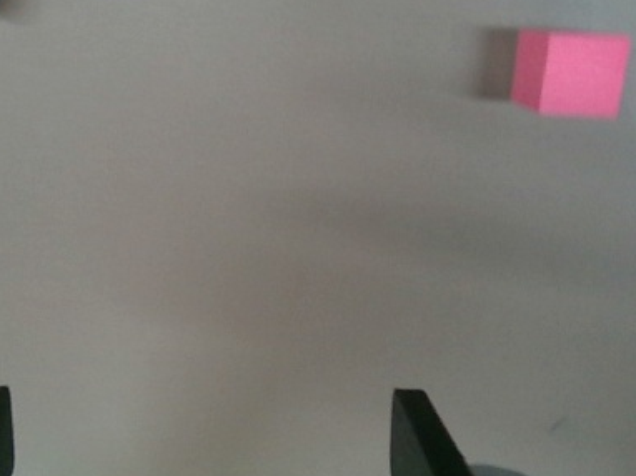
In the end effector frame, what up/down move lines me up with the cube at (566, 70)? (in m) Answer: 0.117 meters up
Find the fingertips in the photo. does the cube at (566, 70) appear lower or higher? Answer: higher
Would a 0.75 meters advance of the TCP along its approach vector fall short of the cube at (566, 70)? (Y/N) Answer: N
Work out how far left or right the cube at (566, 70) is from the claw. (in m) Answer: 0.250 meters right
